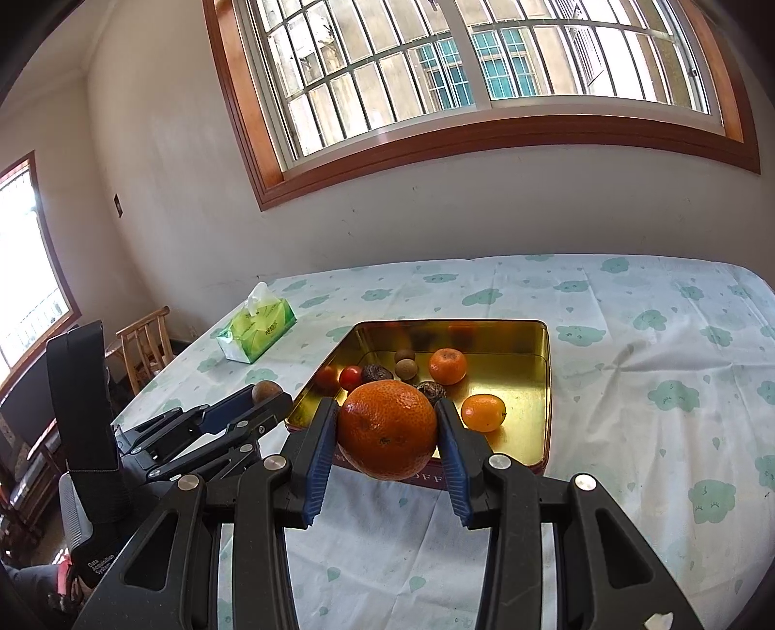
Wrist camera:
Turning the photo upside down by spinning it 180 degrees, on which side would the green tissue pack appear, left or right?
A. right
B. left
A

If I drag the green tissue pack straight away from the large orange at (386,425), which way does it move in the image, left or right?
A. right
B. left
B

If someone wrongly assumed the large orange at (386,425) and the green tissue pack were equally far from the camera, would they underestimate or overestimate how big the large orange at (386,425) is compared with the green tissue pack?
A. overestimate
B. underestimate
A

If I poke the gold metal tray at (507,353) on its left side, will it slide toward the centre of the photo?
A. yes
B. no
B

Measuring distance in pixels from the image's bottom edge, which of the green tissue pack or the large orange at (386,425) is closer?
A. the green tissue pack
B. the large orange
B

If the length of the green tissue pack is found by multiplying the length of the tangerine at (448,364) by some factor, would a factor bigger than 1 be wrong?
A. no
B. yes
A

